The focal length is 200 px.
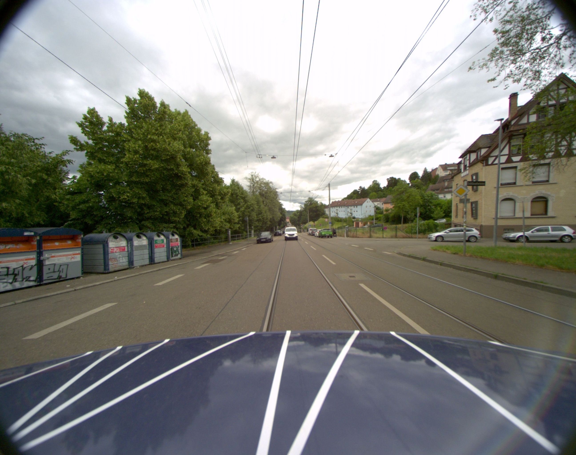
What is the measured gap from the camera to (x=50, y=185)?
338 inches

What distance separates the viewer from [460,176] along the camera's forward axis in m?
28.7

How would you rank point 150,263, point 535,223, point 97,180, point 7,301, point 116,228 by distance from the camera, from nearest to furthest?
1. point 7,301
2. point 150,263
3. point 97,180
4. point 116,228
5. point 535,223

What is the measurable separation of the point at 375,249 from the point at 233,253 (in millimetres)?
10921

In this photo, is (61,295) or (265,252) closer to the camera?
(61,295)

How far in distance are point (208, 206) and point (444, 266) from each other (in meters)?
18.4

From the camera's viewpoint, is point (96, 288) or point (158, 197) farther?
point (158, 197)

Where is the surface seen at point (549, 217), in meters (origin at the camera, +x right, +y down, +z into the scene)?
(24.88, -1.16, 19.37)

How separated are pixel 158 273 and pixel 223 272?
3499mm

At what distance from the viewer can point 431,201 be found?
7230cm

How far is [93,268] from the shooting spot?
8.36m

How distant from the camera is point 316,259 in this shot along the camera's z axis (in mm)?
10983

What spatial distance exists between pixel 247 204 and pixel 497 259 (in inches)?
1036

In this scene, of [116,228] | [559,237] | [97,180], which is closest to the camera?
[97,180]

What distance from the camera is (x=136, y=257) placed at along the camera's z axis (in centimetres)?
964

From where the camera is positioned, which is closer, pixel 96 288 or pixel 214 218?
pixel 96 288

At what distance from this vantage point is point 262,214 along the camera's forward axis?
4563 centimetres

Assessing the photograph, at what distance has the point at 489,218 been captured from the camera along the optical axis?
21351mm

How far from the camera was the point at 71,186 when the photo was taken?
12953 millimetres

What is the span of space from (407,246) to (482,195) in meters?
12.9

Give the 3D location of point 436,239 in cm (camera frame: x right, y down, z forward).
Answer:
(1492, 94, 2042)

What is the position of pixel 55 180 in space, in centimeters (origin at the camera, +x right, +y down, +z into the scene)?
(-1060, -224, 917)

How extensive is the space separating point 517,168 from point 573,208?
562 centimetres
